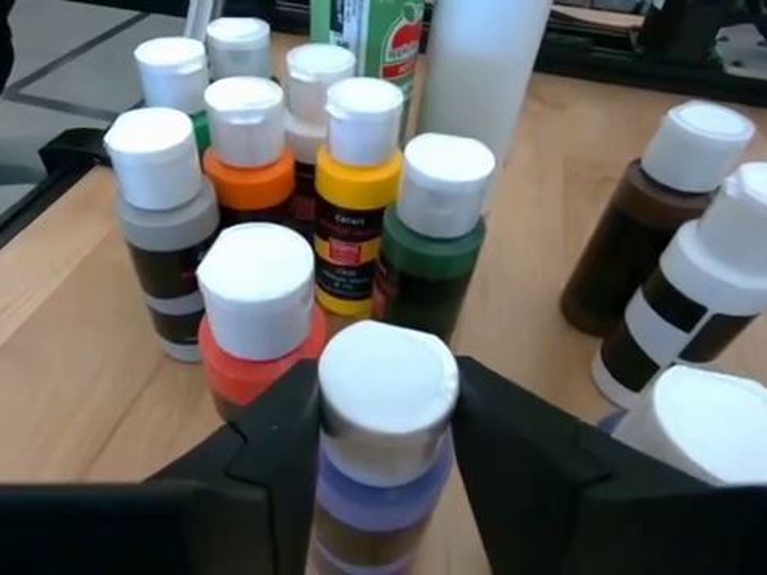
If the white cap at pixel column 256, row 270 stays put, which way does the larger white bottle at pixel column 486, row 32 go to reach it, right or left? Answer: Left
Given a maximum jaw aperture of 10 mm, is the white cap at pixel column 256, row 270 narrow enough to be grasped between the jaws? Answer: No
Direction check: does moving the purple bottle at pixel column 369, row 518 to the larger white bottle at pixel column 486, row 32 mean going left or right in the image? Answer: Right
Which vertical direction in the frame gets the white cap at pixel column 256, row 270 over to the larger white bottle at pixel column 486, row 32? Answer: Up
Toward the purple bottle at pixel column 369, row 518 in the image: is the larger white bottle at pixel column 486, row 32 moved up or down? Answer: Down
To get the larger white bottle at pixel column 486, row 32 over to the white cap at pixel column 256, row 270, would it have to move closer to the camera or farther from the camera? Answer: Closer
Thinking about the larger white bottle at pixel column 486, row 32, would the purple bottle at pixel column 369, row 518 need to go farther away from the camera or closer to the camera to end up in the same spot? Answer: Farther
